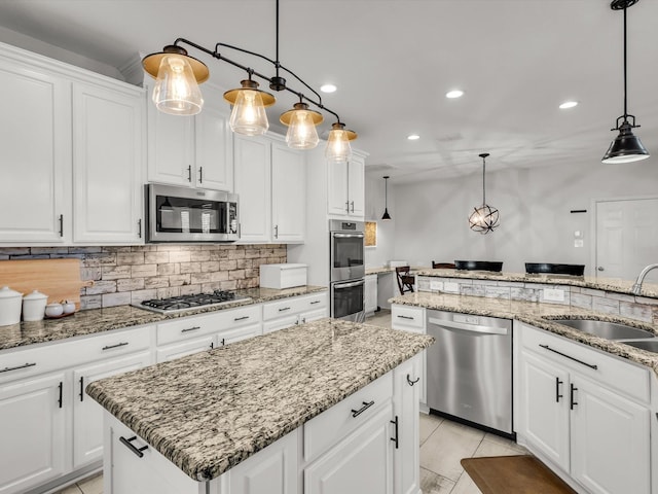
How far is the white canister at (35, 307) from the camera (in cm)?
215.2
